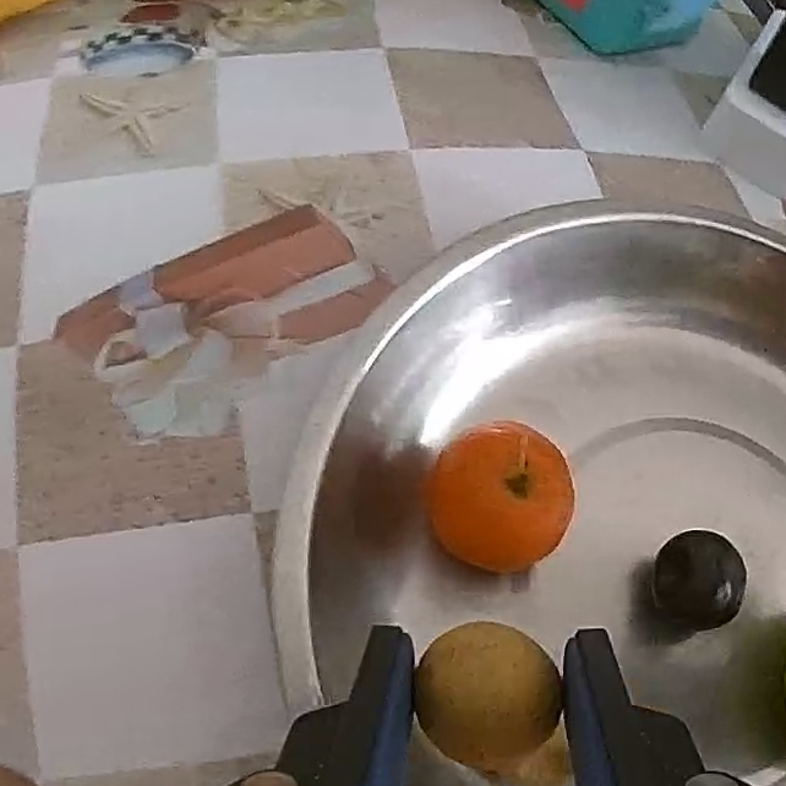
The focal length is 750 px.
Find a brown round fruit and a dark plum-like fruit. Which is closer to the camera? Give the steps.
Brown round fruit: pixel (489, 710), depth ~ 10.8 cm
Dark plum-like fruit: pixel (698, 582), depth ~ 18.4 cm
Compare the depths: 10.8 < 18.4
Answer: brown round fruit
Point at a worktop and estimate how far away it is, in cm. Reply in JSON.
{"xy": [174, 163], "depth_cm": 22.4}
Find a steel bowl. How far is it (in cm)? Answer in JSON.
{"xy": [711, 273], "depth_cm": 22.8}
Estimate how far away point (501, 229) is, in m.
0.200
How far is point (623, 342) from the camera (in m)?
0.229
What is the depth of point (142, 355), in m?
0.197
